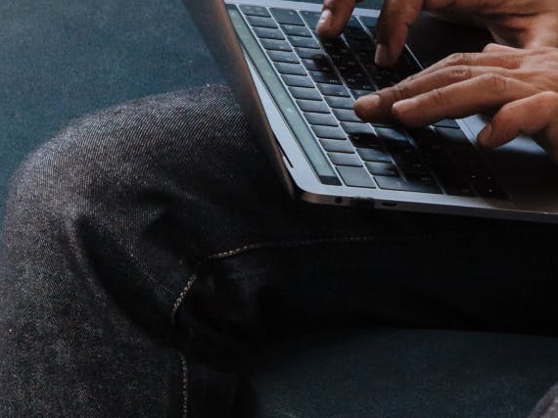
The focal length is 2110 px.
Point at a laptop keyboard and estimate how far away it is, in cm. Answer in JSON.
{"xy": [337, 116], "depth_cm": 96.5}
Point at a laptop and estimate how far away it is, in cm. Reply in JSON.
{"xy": [343, 71], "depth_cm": 102.1}
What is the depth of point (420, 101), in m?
0.932
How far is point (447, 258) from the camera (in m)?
0.978
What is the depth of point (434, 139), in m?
0.966
